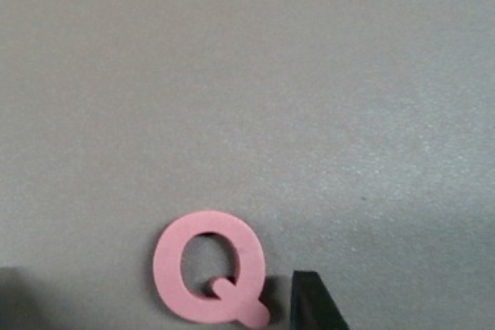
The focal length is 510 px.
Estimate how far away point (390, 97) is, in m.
0.172
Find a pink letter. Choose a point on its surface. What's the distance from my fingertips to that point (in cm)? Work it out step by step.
Where the fingertips would meet: at (145, 297), depth ≈ 16.4 cm
Pink letter: at (236, 303), depth ≈ 14.6 cm
Ahead = object depth - fingertip depth = 14.6 - 16.4 = -1.8 cm
Right of the fingertips ≈ 2.7 cm
Down from the fingertips ≈ -0.5 cm
Total distance = sqrt(ahead^2 + right^2 + down^2) = sqrt((-1.8)^2 + 2.7^2 + (-0.5)^2) = 3.3 cm
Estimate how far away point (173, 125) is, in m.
0.165
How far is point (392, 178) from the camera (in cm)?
16.5
